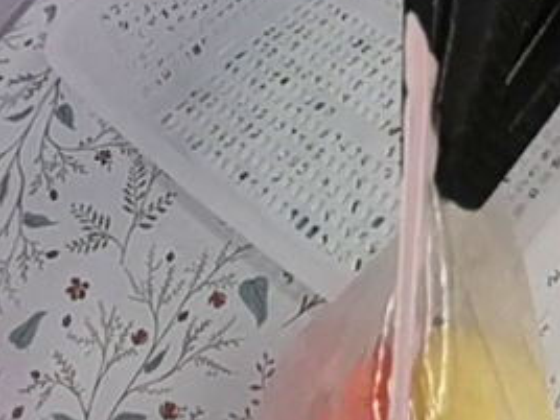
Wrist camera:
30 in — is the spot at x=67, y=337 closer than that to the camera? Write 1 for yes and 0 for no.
1
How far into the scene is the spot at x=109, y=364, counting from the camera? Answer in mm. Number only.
441
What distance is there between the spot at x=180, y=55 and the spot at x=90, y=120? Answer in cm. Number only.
8.9
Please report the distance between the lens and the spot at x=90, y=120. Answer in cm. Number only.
54.9
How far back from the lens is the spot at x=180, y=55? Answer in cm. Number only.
53.5
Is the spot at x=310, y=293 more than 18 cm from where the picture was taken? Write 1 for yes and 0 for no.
1
